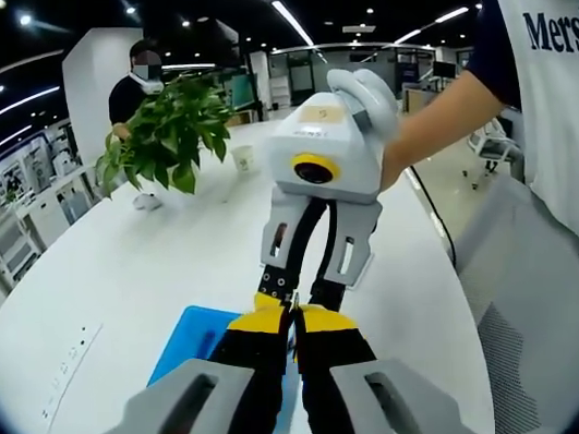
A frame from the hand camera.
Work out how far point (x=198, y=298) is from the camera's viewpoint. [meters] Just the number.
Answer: 0.328
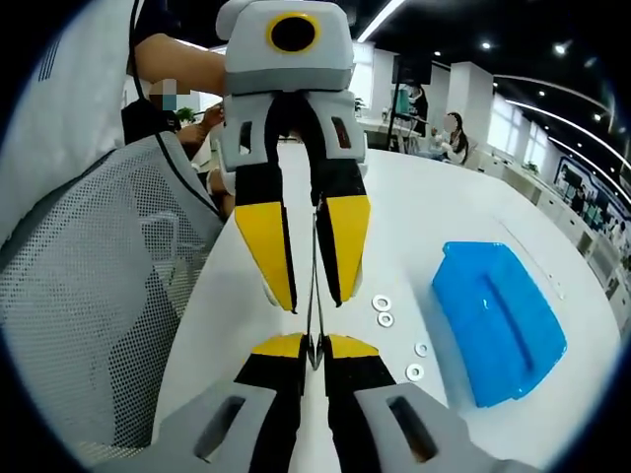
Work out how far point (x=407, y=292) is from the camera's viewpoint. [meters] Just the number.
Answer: 0.198
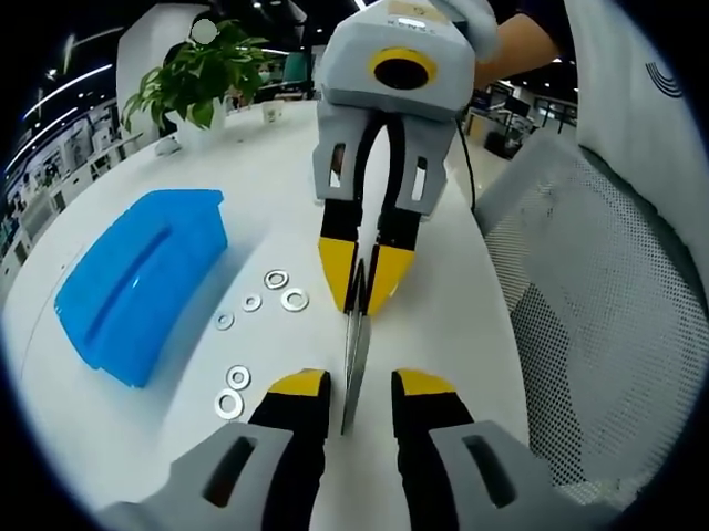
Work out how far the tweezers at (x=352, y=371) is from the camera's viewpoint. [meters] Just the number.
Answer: 0.126
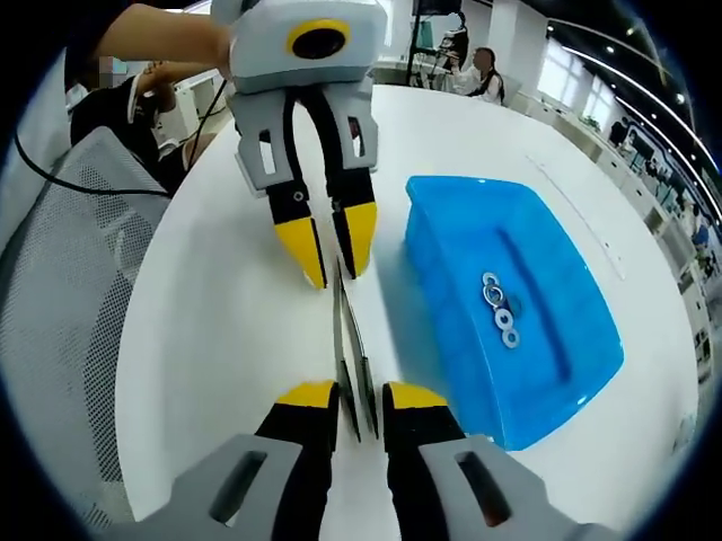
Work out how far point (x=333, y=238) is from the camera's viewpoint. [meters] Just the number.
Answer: 0.183
